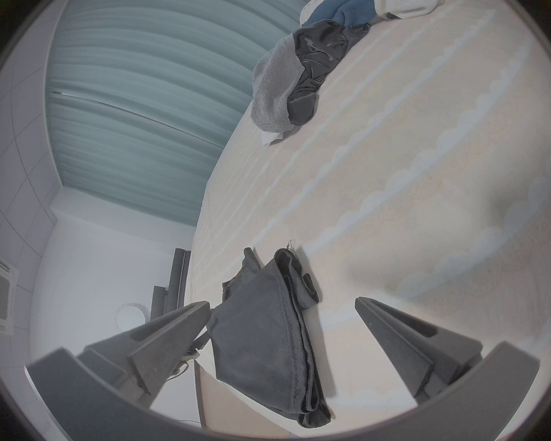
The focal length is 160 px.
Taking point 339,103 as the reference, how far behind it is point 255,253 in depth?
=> 8.1 cm
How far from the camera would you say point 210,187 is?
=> 119.7 cm
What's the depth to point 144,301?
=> 185.7 cm
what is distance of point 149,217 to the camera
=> 220.6 cm
